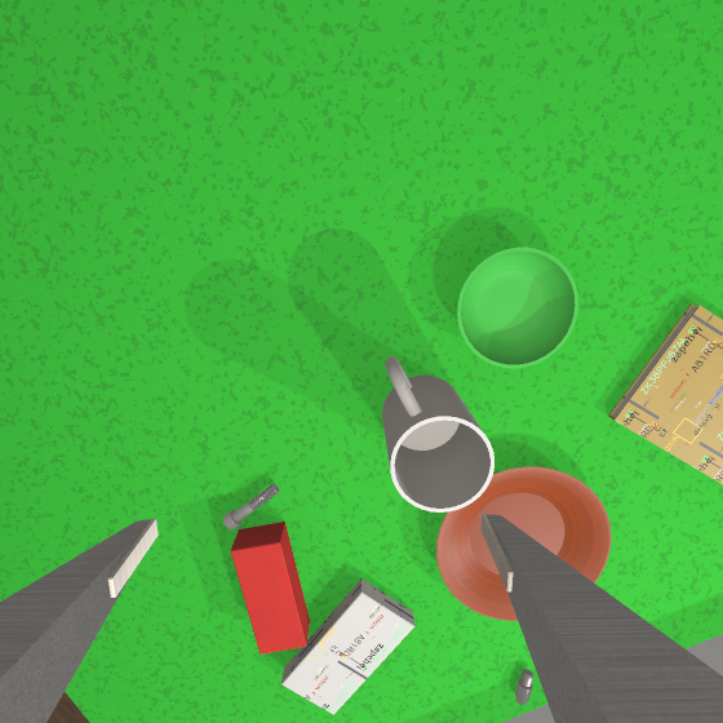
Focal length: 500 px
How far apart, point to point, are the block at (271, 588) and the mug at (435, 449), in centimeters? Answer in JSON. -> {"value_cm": 19.2}
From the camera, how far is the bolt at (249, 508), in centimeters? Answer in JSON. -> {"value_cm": 44.8}
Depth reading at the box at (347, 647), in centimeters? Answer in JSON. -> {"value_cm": 47.6}
